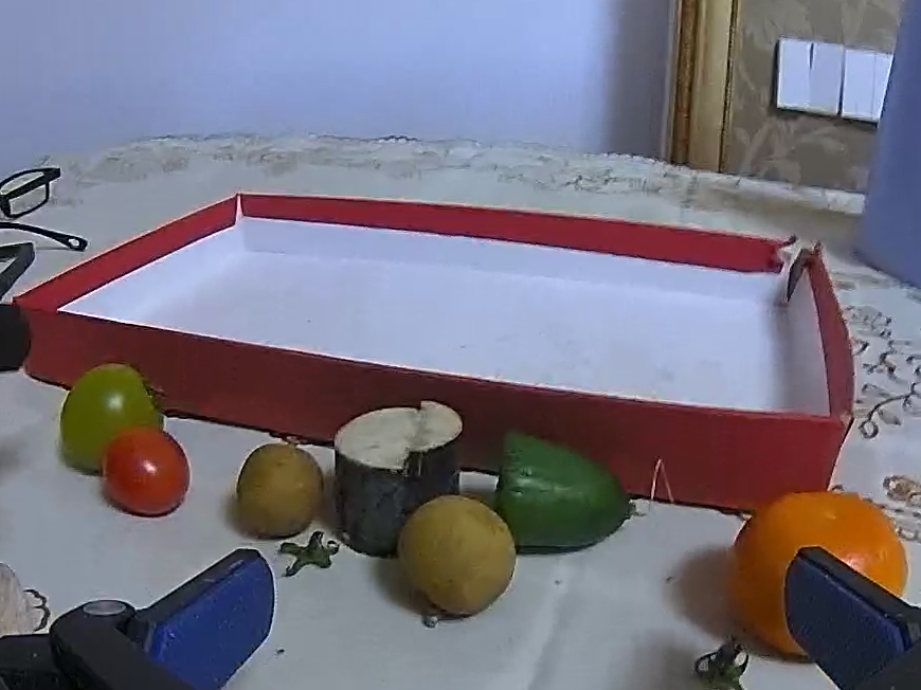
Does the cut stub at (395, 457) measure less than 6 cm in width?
Yes
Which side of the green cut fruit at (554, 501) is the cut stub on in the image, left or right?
Left
